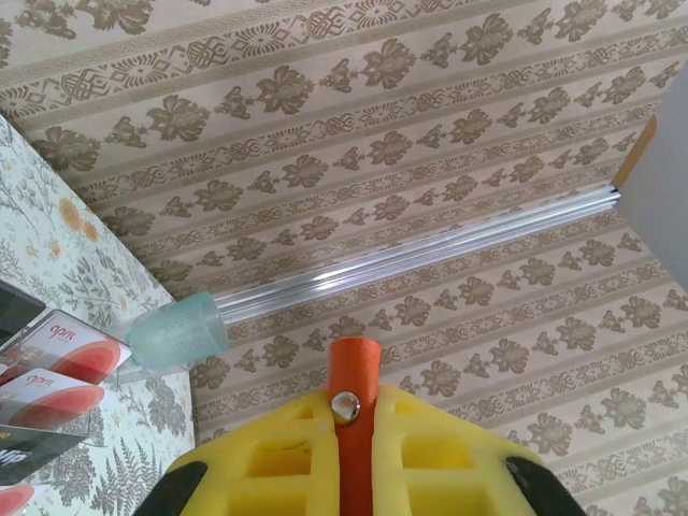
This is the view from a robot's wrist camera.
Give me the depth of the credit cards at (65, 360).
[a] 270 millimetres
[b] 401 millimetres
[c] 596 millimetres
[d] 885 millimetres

a

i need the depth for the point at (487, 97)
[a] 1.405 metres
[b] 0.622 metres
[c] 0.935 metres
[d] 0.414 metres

b

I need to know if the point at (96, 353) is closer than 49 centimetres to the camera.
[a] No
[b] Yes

b

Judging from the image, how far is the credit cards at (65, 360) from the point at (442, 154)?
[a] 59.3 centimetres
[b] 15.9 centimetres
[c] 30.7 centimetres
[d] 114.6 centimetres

a

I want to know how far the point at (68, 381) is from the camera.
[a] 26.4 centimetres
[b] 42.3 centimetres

a

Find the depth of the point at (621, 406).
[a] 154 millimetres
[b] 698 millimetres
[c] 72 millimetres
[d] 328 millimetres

b

